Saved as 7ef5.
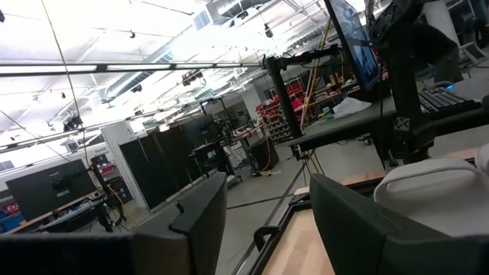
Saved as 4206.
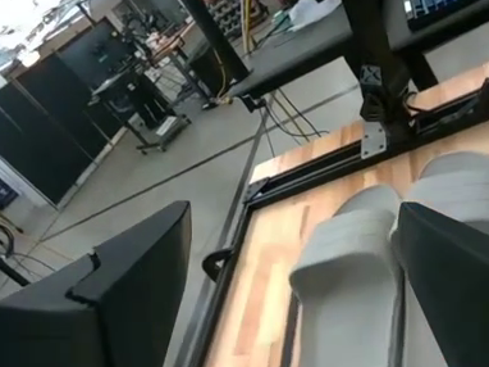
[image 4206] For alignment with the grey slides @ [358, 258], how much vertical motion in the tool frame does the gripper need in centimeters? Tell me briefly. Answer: Move 15.7 centimetres down.
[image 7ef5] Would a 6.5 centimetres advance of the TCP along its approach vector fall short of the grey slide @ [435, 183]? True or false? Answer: True.
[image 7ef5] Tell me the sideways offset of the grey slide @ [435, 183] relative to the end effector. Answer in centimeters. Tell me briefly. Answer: About 17.8 centimetres to the right, I think.
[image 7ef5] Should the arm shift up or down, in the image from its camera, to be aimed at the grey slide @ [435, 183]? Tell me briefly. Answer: It has to go down to point at the grey slide @ [435, 183].
